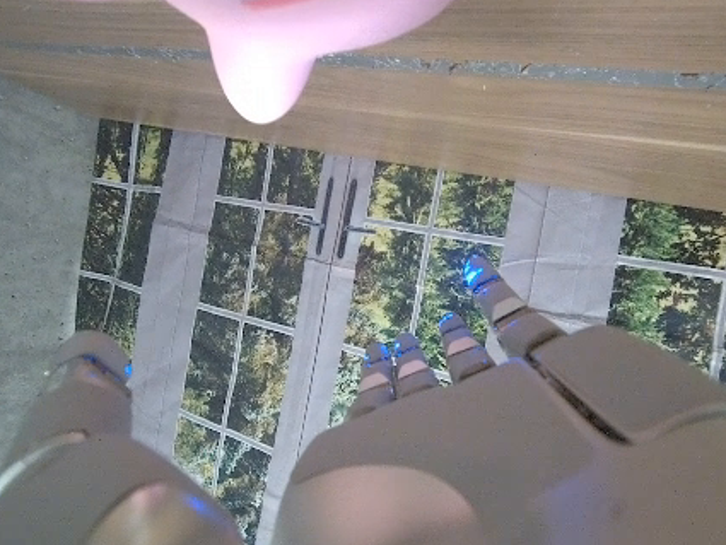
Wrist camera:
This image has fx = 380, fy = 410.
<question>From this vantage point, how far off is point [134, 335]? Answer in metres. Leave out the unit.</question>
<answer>0.86</answer>
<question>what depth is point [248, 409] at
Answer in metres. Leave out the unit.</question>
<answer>0.71</answer>
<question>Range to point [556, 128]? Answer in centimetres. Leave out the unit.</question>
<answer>37</answer>
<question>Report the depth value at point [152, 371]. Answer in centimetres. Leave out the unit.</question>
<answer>83</answer>
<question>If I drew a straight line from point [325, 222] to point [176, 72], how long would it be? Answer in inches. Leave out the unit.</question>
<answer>11</answer>
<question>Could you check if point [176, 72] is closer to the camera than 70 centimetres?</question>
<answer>Yes.</answer>
